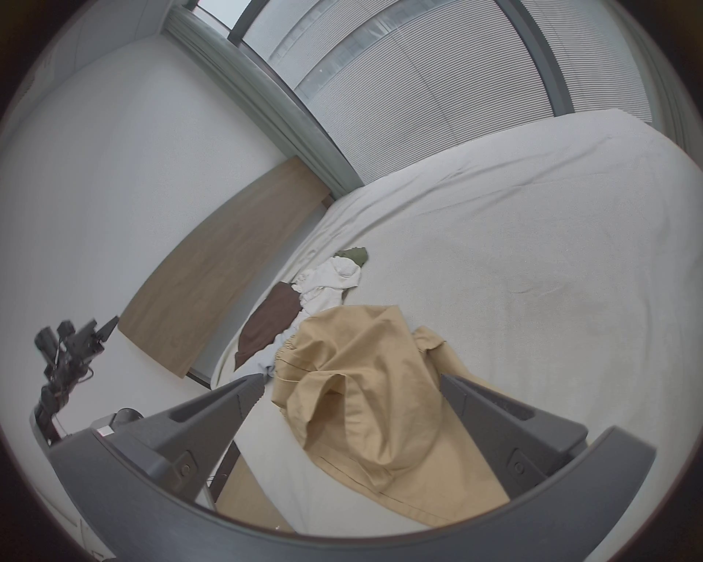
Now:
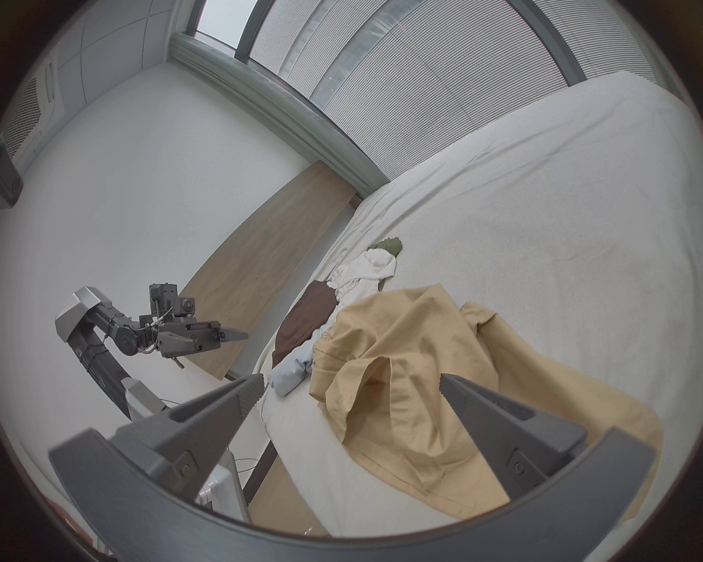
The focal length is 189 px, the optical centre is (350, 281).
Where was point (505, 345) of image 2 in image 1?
[450, 371]
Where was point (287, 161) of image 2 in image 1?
[264, 153]
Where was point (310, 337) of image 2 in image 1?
[273, 341]
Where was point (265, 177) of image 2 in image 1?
[238, 168]
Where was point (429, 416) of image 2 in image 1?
[379, 429]
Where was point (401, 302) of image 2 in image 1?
[361, 317]
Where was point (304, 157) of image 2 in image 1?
[281, 150]
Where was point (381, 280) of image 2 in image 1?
[345, 290]
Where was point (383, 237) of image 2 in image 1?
[350, 245]
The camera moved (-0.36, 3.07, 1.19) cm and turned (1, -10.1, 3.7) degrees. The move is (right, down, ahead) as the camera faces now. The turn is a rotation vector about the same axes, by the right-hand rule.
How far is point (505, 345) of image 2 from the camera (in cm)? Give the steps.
In image 1: (450, 371)
Lens distortion: too large to triangulate
Estimated depth ≈ 13.9 cm
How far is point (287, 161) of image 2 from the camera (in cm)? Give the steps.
In image 1: (264, 153)
Lens distortion: too large to triangulate
Estimated depth ≈ 121.4 cm
